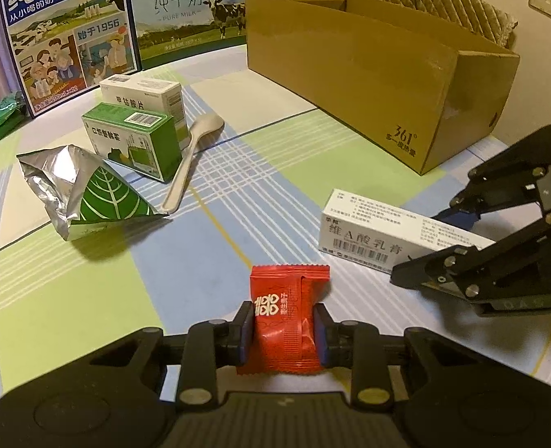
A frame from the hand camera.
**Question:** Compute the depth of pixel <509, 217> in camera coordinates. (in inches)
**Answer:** 9.3 inches

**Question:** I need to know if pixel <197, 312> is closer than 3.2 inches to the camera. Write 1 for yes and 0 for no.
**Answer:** 0

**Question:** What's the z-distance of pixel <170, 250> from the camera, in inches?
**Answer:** 8.5 inches

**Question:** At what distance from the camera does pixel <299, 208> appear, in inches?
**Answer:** 9.6 inches

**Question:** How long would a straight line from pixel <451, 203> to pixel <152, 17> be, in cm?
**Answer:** 53.8 centimeters

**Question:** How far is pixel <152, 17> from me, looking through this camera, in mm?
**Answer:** 415 millimeters

